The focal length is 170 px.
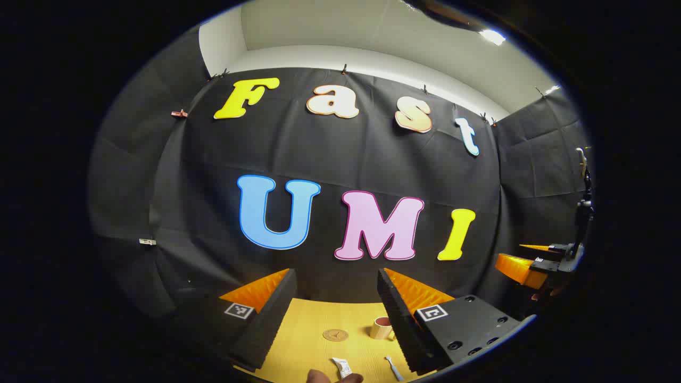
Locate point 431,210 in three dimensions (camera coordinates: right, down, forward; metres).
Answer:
(0.404, 0.082, 0.677)

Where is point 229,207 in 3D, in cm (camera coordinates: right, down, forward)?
(-46.6, 6.0, 60.5)

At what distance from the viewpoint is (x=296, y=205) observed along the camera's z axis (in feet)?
2.073

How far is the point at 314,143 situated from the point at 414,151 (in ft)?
1.451

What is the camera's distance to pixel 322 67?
2.469 ft

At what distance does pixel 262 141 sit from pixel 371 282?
0.853 meters

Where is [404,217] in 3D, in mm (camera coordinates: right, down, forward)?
(263, 109, 666)

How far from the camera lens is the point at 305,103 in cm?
68.6

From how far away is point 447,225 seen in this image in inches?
26.64

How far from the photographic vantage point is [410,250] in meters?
0.659

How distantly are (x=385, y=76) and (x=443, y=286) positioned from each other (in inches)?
56.87

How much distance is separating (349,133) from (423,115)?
1.397ft

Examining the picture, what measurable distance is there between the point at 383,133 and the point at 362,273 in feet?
2.300

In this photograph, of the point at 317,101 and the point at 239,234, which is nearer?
the point at 239,234

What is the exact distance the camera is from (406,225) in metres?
0.664

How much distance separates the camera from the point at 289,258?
628 millimetres

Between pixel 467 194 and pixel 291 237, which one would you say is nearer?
pixel 291 237

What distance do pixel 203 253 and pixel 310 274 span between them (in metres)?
0.522

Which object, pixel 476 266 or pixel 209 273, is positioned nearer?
pixel 209 273

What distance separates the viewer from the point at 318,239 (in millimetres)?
636

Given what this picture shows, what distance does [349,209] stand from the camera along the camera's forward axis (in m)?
0.651
